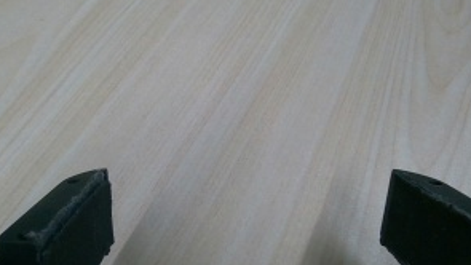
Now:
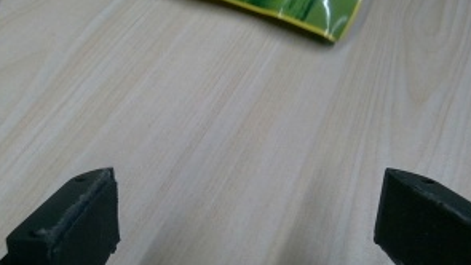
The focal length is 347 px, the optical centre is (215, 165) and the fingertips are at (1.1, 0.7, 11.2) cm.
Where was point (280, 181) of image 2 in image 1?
[287, 176]
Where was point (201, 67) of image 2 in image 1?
[202, 52]
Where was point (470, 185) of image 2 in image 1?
out of view
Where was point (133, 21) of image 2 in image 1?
[128, 3]
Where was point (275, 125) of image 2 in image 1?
[282, 114]
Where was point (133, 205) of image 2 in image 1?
[126, 203]
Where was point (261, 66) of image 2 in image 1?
[266, 50]
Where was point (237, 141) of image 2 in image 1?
[239, 132]
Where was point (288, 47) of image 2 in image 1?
[295, 28]
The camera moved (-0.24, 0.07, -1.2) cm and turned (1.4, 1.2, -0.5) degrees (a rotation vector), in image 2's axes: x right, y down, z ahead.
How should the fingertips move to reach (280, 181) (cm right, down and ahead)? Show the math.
Match in image 1: (287, 176)
Lens distortion: small
Corrected for the turn = (287, 176) rotated by (-1.4, -1.2, 0.5) degrees = (279, 185)
Parallax in y = 185 - 181 = 4 px, too small to triangulate
Depth: about 13.7 cm
Right of the camera = (x - centre x) * depth / focal length = (280 - 215) * 13.7 / 347 = 2.6 cm
Down from the camera = (y - centre y) * depth / focal length = (181 - 165) * 13.7 / 347 = 0.6 cm
From the fingertips = (right, down, depth) - fingertips = (2.6, 0.6, 13.7) - (1.1, 0.7, 11.2) = (1.5, -0.1, 2.5) cm
Would the fingertips close on that exact spot? no
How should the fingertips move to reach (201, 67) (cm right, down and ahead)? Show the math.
Match in image 1: (202, 52)
Lens distortion: small
Corrected for the turn = (202, 52) rotated by (-1.4, -1.2, 0.5) degrees = (196, 61)
Parallax in y = 61 - 67 = -6 px, too small to triangulate
Depth: about 16.4 cm
Right of the camera = (x - centre x) * depth / focal length = (201 - 215) * 16.4 / 347 = -0.7 cm
Down from the camera = (y - centre y) * depth / focal length = (67 - 165) * 16.4 / 347 = -4.6 cm
From the fingertips = (right, down, depth) - fingertips = (-0.7, -4.6, 16.4) - (1.1, 0.7, 11.2) = (-1.8, -5.3, 5.2) cm
Would the fingertips close on that exact spot? no
